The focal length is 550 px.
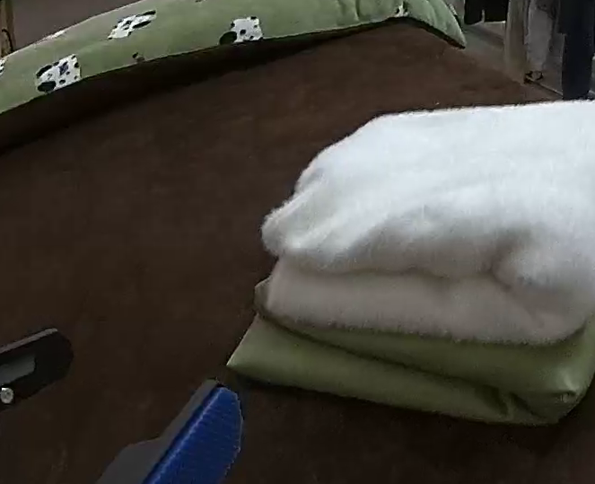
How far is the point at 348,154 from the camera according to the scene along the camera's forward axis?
1.508 feet

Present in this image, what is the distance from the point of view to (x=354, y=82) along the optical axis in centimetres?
92.3

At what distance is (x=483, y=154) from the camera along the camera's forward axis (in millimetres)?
417

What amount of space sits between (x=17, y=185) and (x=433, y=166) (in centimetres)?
76.7

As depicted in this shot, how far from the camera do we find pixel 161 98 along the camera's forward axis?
104.2 cm

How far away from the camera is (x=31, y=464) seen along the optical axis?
16.18 inches

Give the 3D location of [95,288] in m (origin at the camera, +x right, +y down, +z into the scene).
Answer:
(-0.231, 0.051, 0.596)

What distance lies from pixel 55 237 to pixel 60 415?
1.073 ft

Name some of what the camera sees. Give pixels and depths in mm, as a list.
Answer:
- bedspread [104, 214]: 736 mm

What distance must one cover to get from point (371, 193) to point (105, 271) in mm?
358

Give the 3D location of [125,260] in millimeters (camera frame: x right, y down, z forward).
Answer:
(-205, 22, 631)

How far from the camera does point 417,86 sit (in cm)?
85.3

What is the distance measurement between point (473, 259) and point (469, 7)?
1.466m

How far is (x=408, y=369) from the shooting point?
0.377 m

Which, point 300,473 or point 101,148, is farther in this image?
point 101,148

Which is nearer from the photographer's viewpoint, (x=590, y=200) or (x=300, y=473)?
(x=590, y=200)

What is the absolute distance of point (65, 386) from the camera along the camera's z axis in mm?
479

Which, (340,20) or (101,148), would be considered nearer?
(101,148)
